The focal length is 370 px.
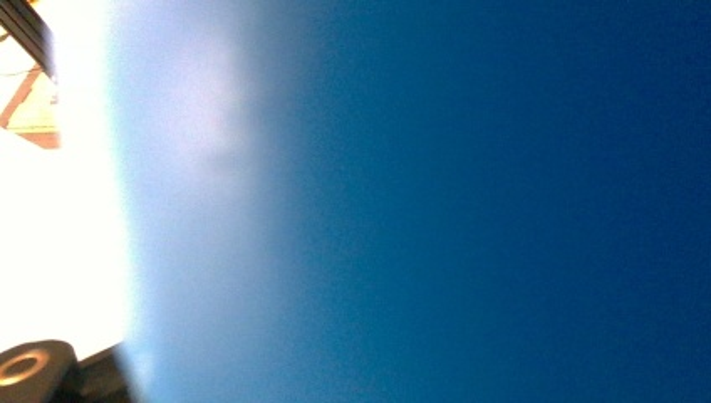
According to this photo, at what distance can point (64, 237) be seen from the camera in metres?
0.319

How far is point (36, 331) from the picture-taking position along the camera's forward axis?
280 mm

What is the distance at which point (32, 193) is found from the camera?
332 millimetres

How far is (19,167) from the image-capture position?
0.344 metres

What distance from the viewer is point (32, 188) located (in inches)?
13.16

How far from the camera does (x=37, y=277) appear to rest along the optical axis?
29.7 cm

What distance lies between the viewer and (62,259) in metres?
0.311
